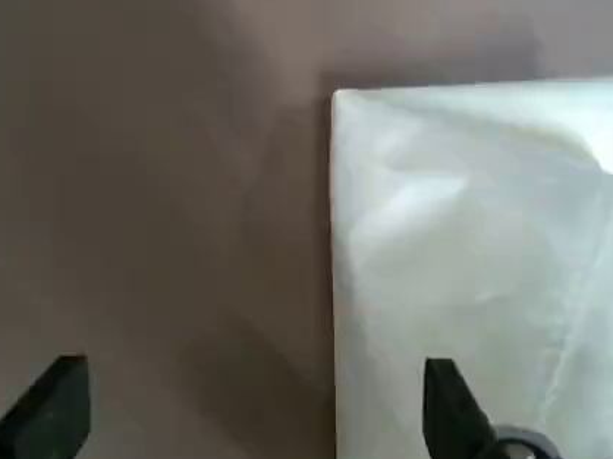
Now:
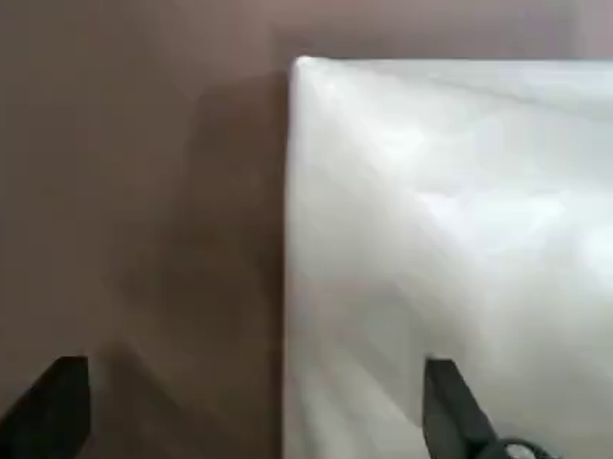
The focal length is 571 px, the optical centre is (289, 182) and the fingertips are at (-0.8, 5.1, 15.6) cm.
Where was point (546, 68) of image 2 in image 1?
[497, 89]
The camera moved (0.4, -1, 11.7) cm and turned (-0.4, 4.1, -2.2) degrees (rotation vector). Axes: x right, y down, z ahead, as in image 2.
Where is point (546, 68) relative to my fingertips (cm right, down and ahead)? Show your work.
Match in image 1: (497, 89)
Lens distortion: small
With the camera's turn undone = (497, 89) rotated by (0.4, -4.1, 2.2) degrees = (455, 94)
Disparity in x = 455 - 546 = -91 px
Pixels from centre = 455 - 289 = 166 px
Depth = (focal length * move right - pixels from centre * move ahead) / disparity = (571 * 0.4 - 166 * 11.7) / (-91) = (228.4 - 1942.2) / (-91) = -1713.8 / (-91) = 18.8 cm
Right of the camera = (x - centre x) * depth / focal length = (546 - 289) * 18.8 / 571 = 8.5 cm
Down from the camera = (y - centre y) * depth / focal length = (68 - 182) * 18.8 / 571 = -3.8 cm
From the fingertips = (right, down, depth) - fingertips = (8.5, -3.8, 18.8) - (-0.8, 5.1, 15.6) = (9.3, -8.9, 3.2) cm
Is that point where the fingertips would close? no
